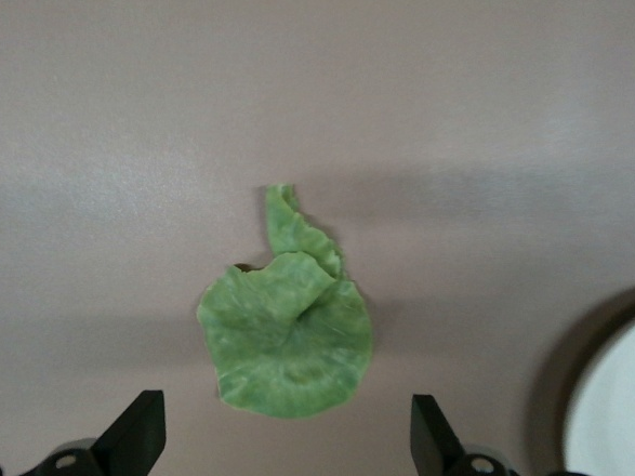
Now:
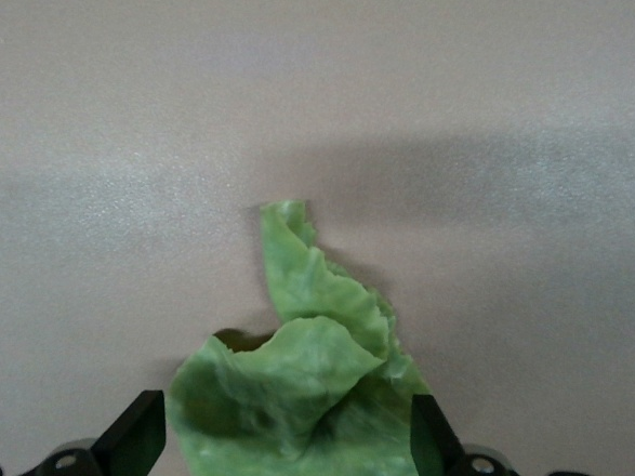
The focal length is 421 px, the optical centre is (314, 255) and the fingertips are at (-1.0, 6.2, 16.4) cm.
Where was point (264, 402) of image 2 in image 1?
[263, 306]
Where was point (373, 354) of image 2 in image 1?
[331, 276]
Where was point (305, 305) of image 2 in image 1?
[290, 247]
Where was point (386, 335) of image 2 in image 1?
[338, 268]
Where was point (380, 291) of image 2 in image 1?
[335, 241]
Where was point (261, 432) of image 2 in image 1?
[259, 326]
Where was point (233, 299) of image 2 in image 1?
[244, 244]
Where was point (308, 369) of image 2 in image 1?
[291, 283]
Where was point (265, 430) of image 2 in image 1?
[262, 325]
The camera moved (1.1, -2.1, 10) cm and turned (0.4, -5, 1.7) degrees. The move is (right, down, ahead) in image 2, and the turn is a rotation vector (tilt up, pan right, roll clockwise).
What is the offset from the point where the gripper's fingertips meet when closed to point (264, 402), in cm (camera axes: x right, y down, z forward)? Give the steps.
Same point in image 1: (263, 306)
Lens distortion: small
Without the rotation = (263, 306) rotated by (-0.4, 5, -1.7) degrees = (302, 310)
Shift in y = 310 − 402 = -92 px
Pixels from centre = 310 − 255 = 55 px
Depth = (focal length × move down − pixels from centre × move ahead) ÷ shift = (421 × (-2.1) − 55 × 10) ÷ (-92) = (-884.1 − 550) ÷ (-92) = -1434.1 ÷ (-92) = 15.6 cm
Right of the camera = (x − centre x) × depth ÷ focal length = (264 − 314) × 15.6 ÷ 421 = -1.9 cm
Down from the camera = (y − centre y) × depth ÷ focal length = (402 − 255) × 15.6 ÷ 421 = 5.4 cm
From the fingertips = (right, down, depth) − fingertips = (-1.9, 5.4, 15.6) − (-1.0, 6.2, 16.4) = (-0.9, -0.8, -0.8) cm
If I closed now, would that point be between the fingertips? yes
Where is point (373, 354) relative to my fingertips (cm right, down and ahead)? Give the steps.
Same point in image 1: (331, 276)
Lens distortion: small
Without the rotation = (331, 276) rotated by (-0.4, 5, -1.7) degrees = (369, 278)
Shift in y = 278 − 354 = -76 px
Pixels from centre = 278 − 255 = 23 px
Depth = (focal length × move down − pixels from centre × move ahead) ÷ shift = (421 × (-2.1) − 23 × 10) ÷ (-76) = (-884.1 − 230) ÷ (-76) = -1114.1 ÷ (-76) = 14.7 cm
Right of the camera = (x − centre x) × depth ÷ focal length = (373 − 314) × 14.7 ÷ 421 = 2.1 cm
Down from the camera = (y − centre y) × depth ÷ focal length = (354 − 255) × 14.7 ÷ 421 = 3.5 cm
From the fingertips = (right, down, depth) − fingertips = (2.1, 3.5, 14.7) − (-1.0, 6.2, 16.4) = (3.1, -2.7, -1.7) cm
If I closed now, would that point be between the fingertips? no
